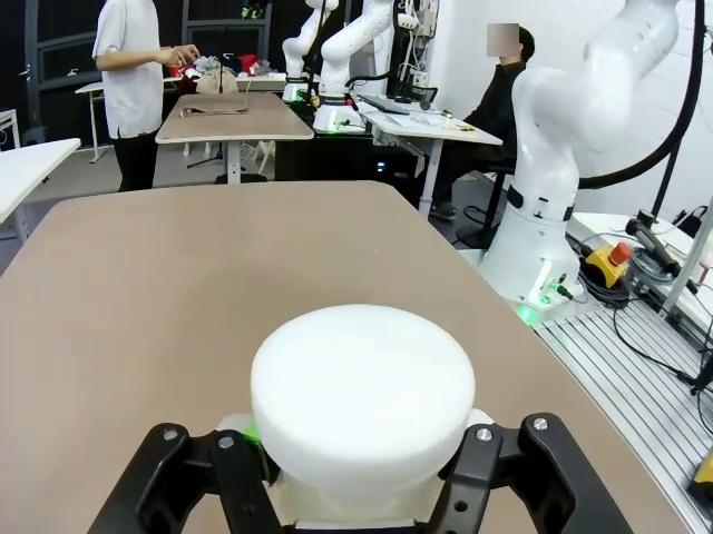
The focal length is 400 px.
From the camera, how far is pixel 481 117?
81.57 inches

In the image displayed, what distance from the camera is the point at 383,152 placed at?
2554 mm

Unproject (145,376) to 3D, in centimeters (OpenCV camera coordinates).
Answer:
(-16.7, 8.2, 28.6)

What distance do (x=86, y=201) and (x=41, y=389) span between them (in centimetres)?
41.9

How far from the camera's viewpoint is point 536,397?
1.021 ft

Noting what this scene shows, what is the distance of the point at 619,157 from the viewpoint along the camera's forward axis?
6.959ft

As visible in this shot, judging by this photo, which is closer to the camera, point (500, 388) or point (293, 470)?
point (293, 470)

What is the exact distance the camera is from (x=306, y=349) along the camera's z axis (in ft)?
0.346

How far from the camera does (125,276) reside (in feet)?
1.300

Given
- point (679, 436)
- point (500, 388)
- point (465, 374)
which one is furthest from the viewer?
point (679, 436)

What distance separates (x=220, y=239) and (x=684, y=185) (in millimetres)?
2452

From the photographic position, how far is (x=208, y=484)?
10.1cm

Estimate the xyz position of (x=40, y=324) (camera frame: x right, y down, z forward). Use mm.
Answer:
(-310, 50, 312)

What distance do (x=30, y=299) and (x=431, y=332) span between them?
0.438m

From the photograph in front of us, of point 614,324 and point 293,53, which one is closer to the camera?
point 614,324

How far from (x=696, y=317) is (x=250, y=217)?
0.863 meters

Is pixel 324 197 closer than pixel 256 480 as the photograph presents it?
No

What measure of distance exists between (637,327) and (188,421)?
0.776 m

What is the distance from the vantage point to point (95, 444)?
8.80 inches

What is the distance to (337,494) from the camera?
0.084 metres

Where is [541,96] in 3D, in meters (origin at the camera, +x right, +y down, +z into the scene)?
(0.277, -0.263, 0.514)

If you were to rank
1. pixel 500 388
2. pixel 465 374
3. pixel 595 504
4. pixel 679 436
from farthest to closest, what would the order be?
pixel 679 436
pixel 500 388
pixel 465 374
pixel 595 504

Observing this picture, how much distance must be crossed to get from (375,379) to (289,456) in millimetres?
28
